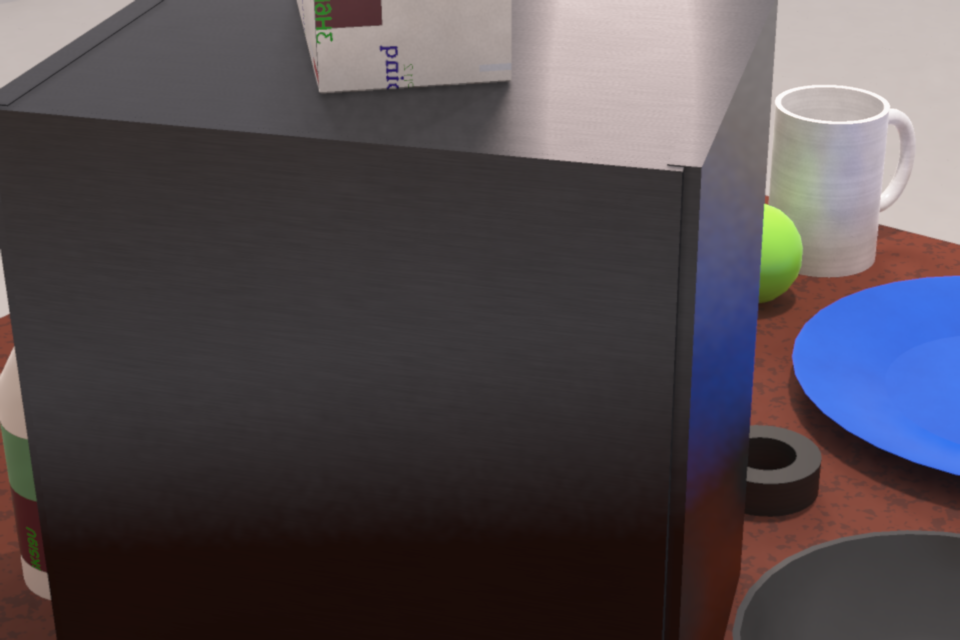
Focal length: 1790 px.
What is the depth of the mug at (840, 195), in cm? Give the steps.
Physical size ≈ 12.1 cm
Opposite edges: (835, 276), (848, 87)
Size in the image = √((848 - 835)² + (276 - 87)²) = 189 px
Depth = focal length · physical size / size in the image = 1790 · 12.1 / 189 = 114.6 cm
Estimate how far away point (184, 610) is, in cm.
67.0
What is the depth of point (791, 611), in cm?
75.3
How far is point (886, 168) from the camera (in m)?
3.387
